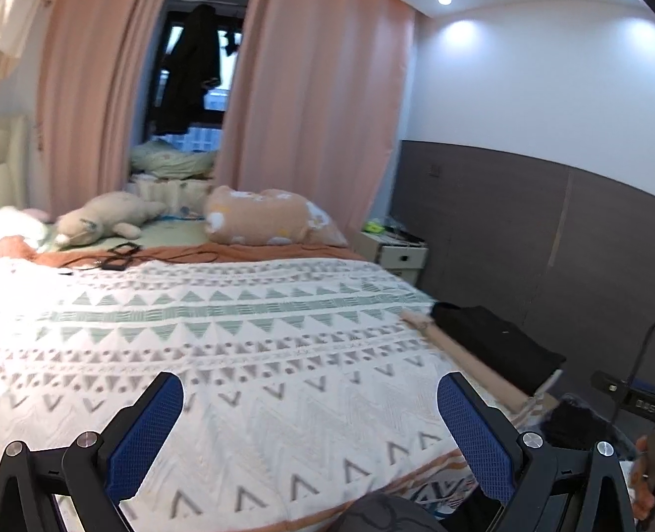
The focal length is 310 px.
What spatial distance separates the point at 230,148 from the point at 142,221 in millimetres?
669

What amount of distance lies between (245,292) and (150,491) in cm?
64.6

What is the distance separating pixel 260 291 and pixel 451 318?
0.54m

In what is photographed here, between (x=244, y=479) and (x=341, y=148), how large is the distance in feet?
6.43

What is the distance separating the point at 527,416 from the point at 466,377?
0.24 m

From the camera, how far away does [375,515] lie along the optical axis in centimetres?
26.5

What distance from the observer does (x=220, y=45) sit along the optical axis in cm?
175.6

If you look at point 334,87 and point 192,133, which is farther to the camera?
point 192,133

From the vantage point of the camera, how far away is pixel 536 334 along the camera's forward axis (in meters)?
1.32

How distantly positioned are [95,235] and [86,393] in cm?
95.8

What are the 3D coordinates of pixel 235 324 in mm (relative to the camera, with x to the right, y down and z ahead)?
(-217, 137, 684)

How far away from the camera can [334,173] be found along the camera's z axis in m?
1.97

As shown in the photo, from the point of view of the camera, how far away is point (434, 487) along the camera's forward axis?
1.352ft

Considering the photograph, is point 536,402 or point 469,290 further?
point 469,290

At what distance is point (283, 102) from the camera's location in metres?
1.67

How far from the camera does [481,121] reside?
160.3cm

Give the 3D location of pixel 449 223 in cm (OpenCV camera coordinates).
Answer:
(80.3, -28.4, 188.0)

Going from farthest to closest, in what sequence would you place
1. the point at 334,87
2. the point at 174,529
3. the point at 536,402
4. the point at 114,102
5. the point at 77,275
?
the point at 334,87 → the point at 114,102 → the point at 77,275 → the point at 536,402 → the point at 174,529

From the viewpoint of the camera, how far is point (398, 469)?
0.37m

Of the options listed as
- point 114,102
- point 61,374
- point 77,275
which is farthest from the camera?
point 114,102

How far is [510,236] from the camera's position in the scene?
1.49m

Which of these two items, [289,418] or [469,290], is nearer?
[289,418]

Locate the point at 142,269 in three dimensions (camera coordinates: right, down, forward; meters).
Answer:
(-0.579, 0.003, 0.835)
